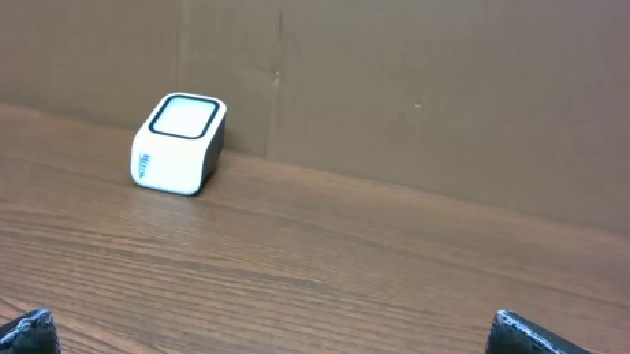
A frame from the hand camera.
<question>In this photo, does point [298, 112] lie less than 10 inches from the point the shot was taken from? Write 1 for yes and 0 for no.</question>
<answer>0</answer>
<question>Where along the depth axis is point [264, 220], counting from the camera? Roughly is fine.</question>
<answer>Somewhere near 19 inches.</answer>
<question>How far is point [612, 151] from me, looking through this camera? Roughly is fine.</question>
<answer>23 inches or so.</answer>
<question>Check whether the distance from the camera to point [272, 350] is below 5 inches. Write 1 for yes and 0 for no.</question>
<answer>0</answer>
